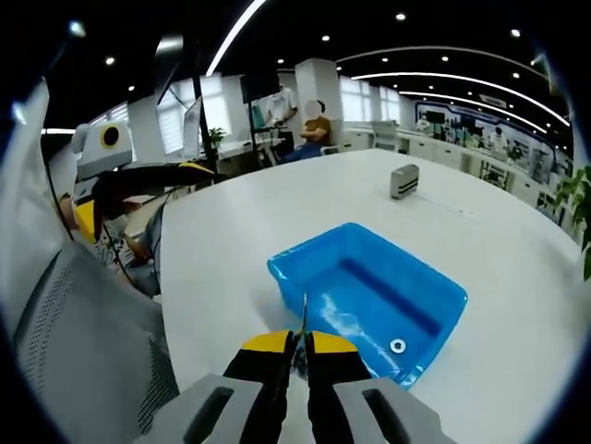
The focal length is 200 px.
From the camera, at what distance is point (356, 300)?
199 millimetres

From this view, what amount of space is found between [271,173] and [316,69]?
11.928 feet

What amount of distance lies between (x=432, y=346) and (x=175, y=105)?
14.678 feet

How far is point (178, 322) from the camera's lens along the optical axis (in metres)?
0.187

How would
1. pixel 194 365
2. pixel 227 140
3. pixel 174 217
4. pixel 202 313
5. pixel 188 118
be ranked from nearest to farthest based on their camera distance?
pixel 194 365 < pixel 202 313 < pixel 174 217 < pixel 188 118 < pixel 227 140

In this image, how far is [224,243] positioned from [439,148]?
259.1 cm

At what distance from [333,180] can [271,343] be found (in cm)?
52.5

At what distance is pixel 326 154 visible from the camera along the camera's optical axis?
188.6cm

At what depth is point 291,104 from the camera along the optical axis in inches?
80.56

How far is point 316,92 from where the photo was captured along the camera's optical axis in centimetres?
297.9

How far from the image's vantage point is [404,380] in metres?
0.083

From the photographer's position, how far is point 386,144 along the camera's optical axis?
2390 mm

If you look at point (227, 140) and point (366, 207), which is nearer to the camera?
point (366, 207)

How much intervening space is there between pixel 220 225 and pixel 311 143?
190.4 cm

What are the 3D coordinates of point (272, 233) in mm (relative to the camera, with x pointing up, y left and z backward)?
(5, 44, -336)

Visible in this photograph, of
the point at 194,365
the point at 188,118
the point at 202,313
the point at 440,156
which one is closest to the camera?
the point at 194,365

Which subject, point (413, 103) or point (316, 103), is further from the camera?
point (413, 103)

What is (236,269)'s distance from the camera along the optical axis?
26.5 centimetres

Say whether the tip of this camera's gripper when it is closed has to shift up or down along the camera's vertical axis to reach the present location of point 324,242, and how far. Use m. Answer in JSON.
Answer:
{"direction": "up", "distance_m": 0.054}

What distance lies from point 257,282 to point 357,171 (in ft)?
1.753

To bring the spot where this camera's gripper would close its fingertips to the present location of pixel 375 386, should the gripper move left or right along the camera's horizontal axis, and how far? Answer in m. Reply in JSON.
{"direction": "right", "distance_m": 0.022}

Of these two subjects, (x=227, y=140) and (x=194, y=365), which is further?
(x=227, y=140)

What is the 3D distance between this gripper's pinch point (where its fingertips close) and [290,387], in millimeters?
67

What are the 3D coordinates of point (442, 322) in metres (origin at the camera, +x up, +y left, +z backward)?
(-0.085, -0.143, -0.139)

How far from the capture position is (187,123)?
2.235 ft

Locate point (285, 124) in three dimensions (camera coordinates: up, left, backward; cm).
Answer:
(138.9, 15.2, -213.5)

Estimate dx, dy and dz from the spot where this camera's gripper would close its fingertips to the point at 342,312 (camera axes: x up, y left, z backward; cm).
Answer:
(-1.7, -4.2, -6.3)
